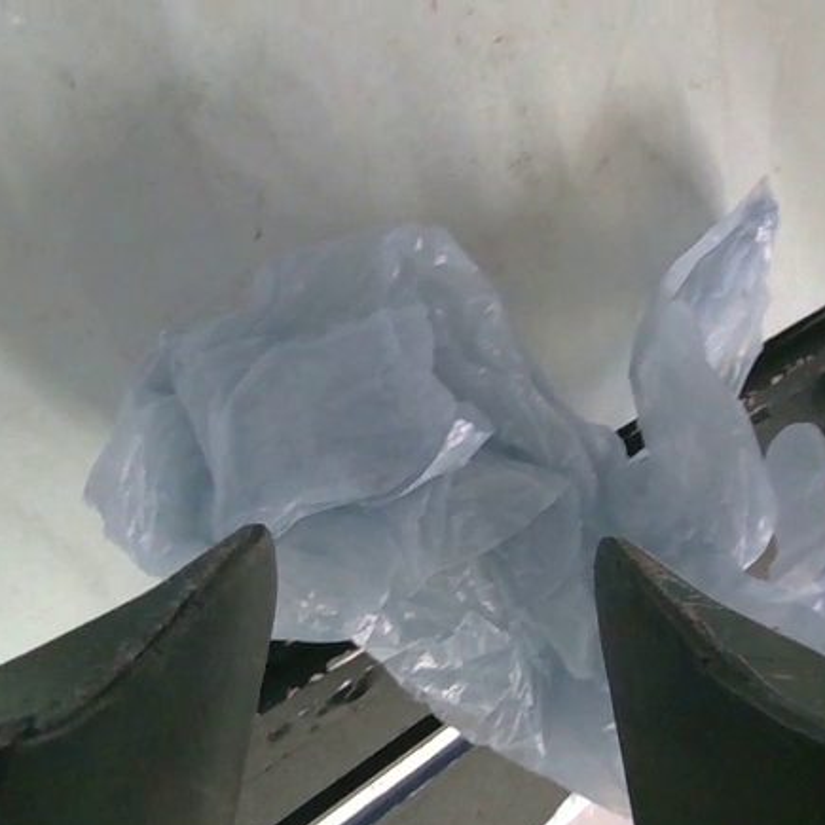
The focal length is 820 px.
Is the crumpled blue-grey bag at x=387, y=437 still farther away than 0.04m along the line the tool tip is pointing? No
